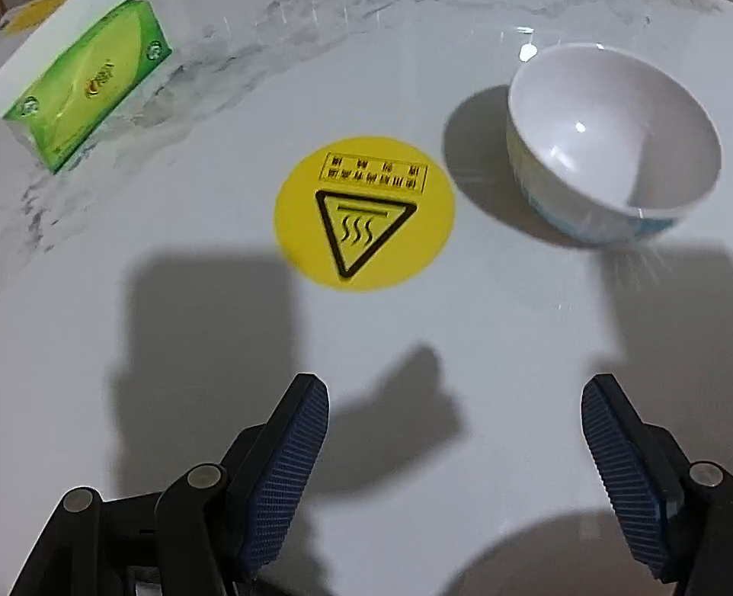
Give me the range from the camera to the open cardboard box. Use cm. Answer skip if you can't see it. skip
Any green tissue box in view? Yes.
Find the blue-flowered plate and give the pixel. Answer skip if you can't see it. skip
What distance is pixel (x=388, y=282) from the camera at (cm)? 23.3
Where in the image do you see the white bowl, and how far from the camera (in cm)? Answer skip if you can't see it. (x=614, y=154), 25.0 centimeters
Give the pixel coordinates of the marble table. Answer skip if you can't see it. (x=76, y=315)
